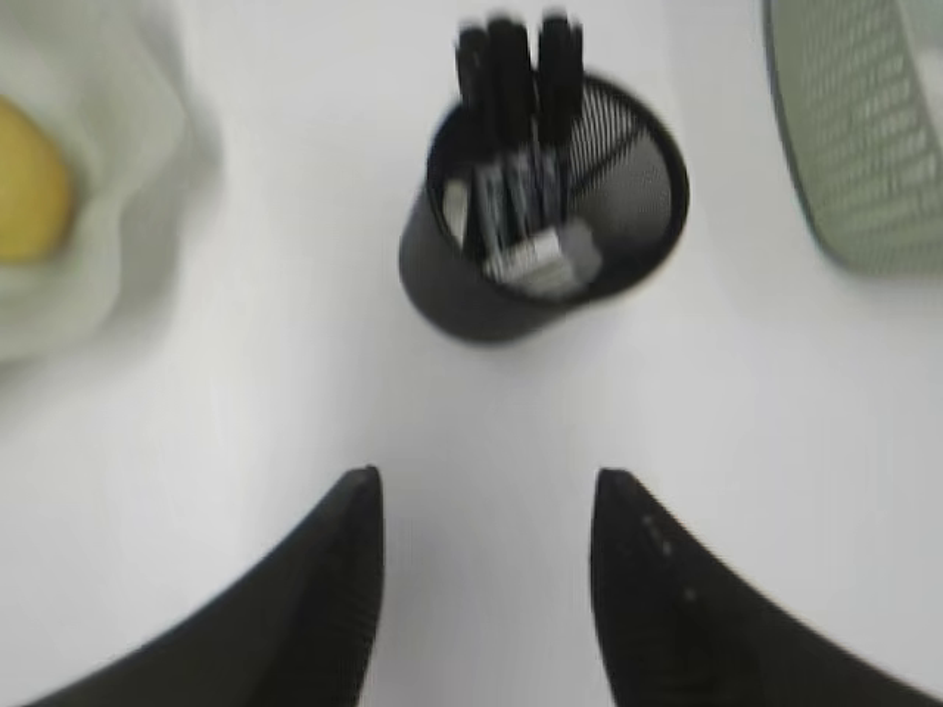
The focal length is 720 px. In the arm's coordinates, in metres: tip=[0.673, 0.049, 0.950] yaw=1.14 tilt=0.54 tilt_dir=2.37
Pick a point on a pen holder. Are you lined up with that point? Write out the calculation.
Pen holder: at (629, 195)
Spot straight below the gripper: (393, 475)
Gap right in the picture ≈ 0.070 m
Gap up in the picture ≈ 0.097 m
Picture right, in the arm's axes = (cos(yaw), sin(yaw)) = (cos(1.14), sin(1.14)) = (0.418, 0.909)
Picture up, in the arm's axes = (-sin(yaw), cos(yaw)) = (-0.909, 0.418)
Move = gap right × picture right + gap up × picture up = 0.070 × (0.418, 0.909) + 0.097 × (-0.909, 0.418) = (-0.059, 0.104) m
Target = tip + move = (0.673, 0.049) + (-0.059, 0.104) = (0.614, 0.153) m
Length of the move = √((-0.059)² + 0.104²) = 0.120 m
Lined up (within 0.02 m)? 0.120 ≥ 0.02, so no
